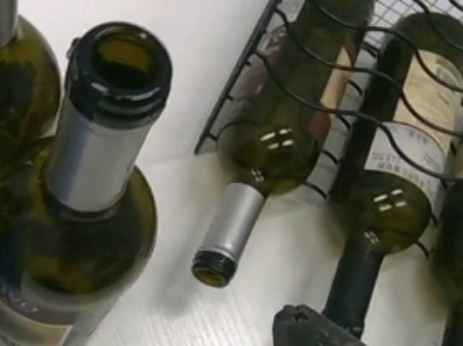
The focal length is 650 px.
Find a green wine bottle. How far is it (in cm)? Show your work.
Pixel: (383, 198)
Edges: (342, 159), (439, 187)
Apparent size = √((439 - 342)² + (187 - 159)²) = 101 px
True size ≈ 7.0 cm
Distance = focal length · true size / apparent size = 650 · 7.0 / 101 = 45.0 cm
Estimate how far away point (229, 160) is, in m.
0.455
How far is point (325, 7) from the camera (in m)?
0.495
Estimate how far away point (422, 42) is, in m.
0.506
